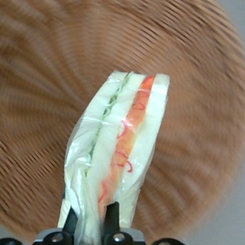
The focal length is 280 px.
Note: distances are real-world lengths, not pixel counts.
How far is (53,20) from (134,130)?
178 millimetres

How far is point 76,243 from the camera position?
0.126 m

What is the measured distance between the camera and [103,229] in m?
0.129

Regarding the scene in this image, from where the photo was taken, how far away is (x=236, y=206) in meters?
0.327

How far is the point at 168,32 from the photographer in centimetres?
27.7

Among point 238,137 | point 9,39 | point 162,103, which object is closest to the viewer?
point 162,103

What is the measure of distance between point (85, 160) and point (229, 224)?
0.261m

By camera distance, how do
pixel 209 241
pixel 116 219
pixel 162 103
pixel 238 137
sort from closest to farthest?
1. pixel 116 219
2. pixel 162 103
3. pixel 238 137
4. pixel 209 241

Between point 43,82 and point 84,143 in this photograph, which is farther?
point 43,82

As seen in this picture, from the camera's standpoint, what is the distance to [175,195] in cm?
29.0

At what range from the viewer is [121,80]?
0.611 feet

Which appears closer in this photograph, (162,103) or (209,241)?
(162,103)

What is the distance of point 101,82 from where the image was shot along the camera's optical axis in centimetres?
28.9

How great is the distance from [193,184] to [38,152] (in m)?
0.170

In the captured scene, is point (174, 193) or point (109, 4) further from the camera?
point (174, 193)

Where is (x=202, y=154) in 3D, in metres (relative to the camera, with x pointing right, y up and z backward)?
(0.082, -0.033, -0.286)

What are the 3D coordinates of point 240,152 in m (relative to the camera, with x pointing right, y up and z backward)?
(0.110, -0.028, -0.256)

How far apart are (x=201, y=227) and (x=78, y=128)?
0.809 ft

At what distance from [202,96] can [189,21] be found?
7.5cm

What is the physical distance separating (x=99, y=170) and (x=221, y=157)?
0.536 ft

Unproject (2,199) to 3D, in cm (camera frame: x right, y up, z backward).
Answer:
(-12.5, -8.0, -28.1)

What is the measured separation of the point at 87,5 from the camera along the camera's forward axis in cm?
27.5

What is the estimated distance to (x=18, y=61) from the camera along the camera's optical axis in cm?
28.9
